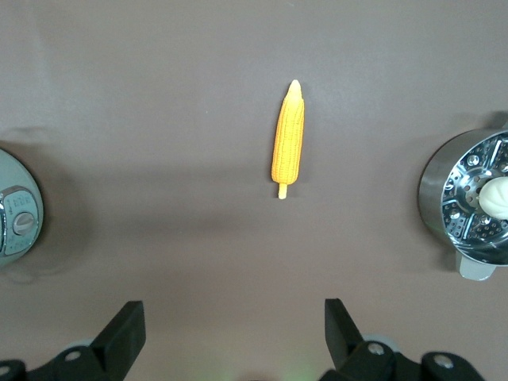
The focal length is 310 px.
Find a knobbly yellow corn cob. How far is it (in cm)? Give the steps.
Position in the image: (284, 164)
Endpoints: (281, 199), (296, 80)
Apparent size = √((296 - 281)² + (199 - 80)²) = 120 px
True size ≈ 21.5 cm
Depth = focal length × true size / apparent size = 310 × 21.5 / 120 = 55.5 cm
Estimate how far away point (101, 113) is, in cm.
57.5
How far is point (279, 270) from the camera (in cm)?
63.1
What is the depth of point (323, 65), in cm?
54.9
